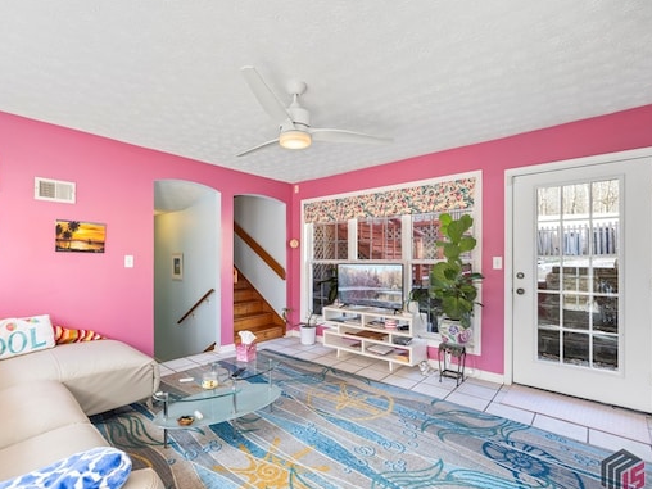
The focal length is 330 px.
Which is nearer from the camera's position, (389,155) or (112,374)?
(112,374)

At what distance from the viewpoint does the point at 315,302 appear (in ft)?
16.8

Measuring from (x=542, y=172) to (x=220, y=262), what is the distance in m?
3.71

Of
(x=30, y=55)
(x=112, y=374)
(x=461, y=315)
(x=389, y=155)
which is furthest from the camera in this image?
(x=389, y=155)

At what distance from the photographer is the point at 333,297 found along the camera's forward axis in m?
4.96

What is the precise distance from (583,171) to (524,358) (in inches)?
70.5

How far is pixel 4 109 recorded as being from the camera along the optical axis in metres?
2.53

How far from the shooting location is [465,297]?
3350 mm

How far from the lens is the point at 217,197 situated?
4.32m

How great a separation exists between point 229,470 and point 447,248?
8.77 feet

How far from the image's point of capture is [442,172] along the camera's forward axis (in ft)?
12.7

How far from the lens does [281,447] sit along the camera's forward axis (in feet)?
6.98

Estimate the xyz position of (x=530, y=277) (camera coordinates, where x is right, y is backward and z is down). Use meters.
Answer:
(1.93, -3.34, 0.33)

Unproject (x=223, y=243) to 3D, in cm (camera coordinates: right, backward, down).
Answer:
(-141, -434, -1)

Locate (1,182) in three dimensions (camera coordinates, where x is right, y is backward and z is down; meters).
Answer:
(-2.76, -2.54, -0.52)

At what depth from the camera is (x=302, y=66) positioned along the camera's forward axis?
81.8 inches

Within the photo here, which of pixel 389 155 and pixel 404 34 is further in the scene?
pixel 389 155

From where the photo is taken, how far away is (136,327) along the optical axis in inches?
134

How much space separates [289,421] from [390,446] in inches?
29.7

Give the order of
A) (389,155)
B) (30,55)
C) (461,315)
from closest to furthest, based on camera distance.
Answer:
(30,55) < (461,315) < (389,155)

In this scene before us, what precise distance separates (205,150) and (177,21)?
207 centimetres

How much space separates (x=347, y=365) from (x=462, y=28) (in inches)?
129

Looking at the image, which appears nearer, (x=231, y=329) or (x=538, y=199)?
(x=538, y=199)
